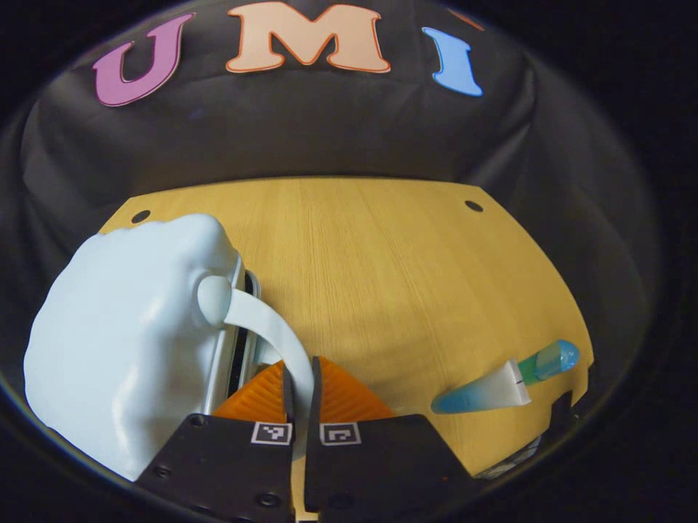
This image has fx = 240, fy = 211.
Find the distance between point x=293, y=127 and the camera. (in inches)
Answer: around 17.1 in
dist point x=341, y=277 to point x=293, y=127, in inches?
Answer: around 15.7 in
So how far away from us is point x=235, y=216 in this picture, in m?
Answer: around 0.420 m
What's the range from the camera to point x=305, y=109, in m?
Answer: around 0.402 m
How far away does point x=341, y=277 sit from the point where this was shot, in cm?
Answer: around 33.9 cm
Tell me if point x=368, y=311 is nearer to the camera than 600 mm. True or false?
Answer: true
